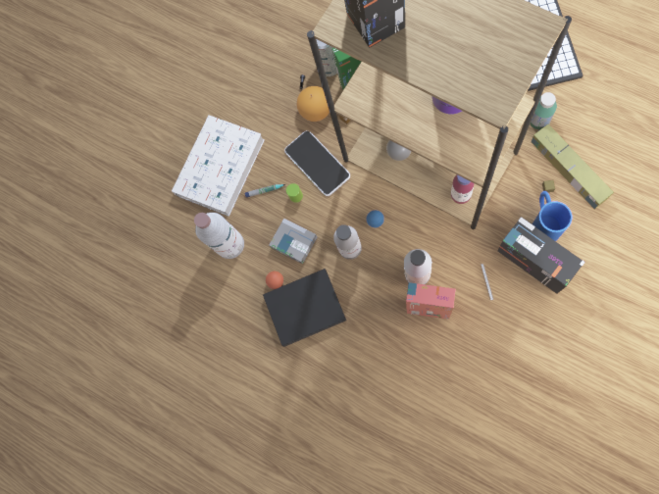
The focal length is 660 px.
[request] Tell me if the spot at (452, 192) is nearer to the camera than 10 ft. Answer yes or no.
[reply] Yes.
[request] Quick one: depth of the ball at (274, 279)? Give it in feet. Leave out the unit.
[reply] 4.7
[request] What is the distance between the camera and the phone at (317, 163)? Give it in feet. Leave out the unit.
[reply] 5.0
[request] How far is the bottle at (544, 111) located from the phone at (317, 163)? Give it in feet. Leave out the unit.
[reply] 1.7
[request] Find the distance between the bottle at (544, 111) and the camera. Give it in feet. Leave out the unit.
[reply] 4.6
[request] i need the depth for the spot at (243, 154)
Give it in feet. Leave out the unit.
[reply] 5.0
